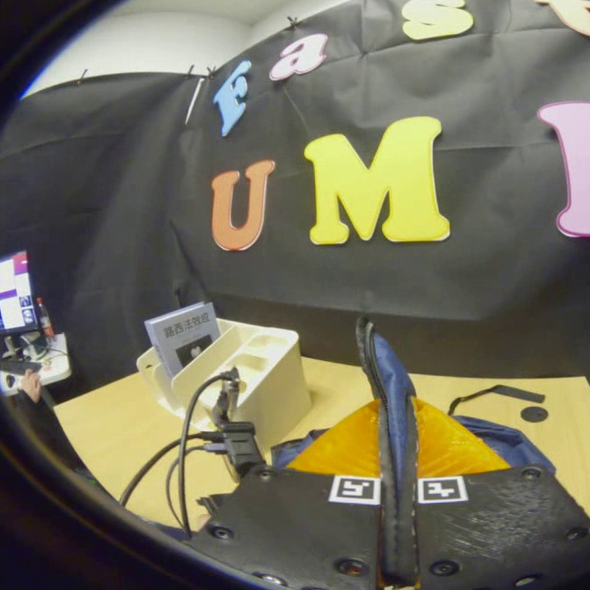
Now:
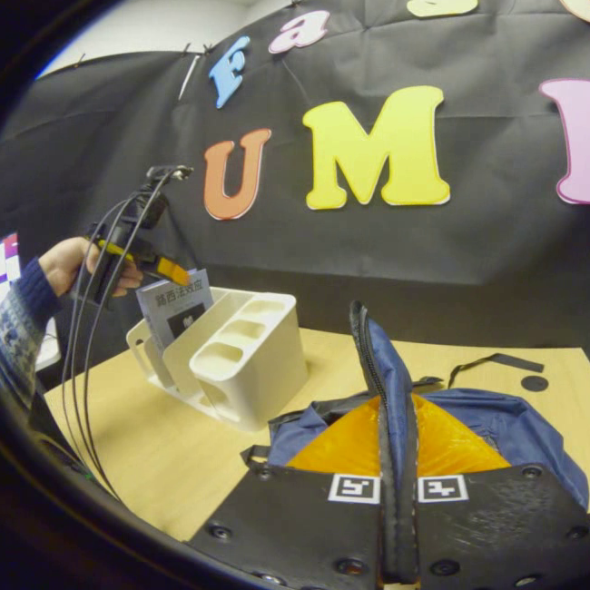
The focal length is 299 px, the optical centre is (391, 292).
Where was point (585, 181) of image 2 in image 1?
[585, 213]
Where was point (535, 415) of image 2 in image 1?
[531, 447]
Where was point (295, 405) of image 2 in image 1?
[297, 433]
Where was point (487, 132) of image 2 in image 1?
[486, 163]
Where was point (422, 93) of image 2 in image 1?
[420, 124]
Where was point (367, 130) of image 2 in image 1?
[366, 164]
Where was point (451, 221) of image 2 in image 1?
[451, 258]
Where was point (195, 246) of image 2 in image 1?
[204, 275]
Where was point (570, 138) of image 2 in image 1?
[570, 167]
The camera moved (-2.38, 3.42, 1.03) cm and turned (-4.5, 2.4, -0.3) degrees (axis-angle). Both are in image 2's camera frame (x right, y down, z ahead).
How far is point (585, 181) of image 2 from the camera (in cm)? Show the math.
In image 1: (585, 213)
Lens distortion: too large to triangulate
Estimated depth ≈ 42.4 cm
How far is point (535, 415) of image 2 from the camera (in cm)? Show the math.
In image 1: (531, 447)
Lens distortion: too large to triangulate
Estimated depth ≈ 36.2 cm
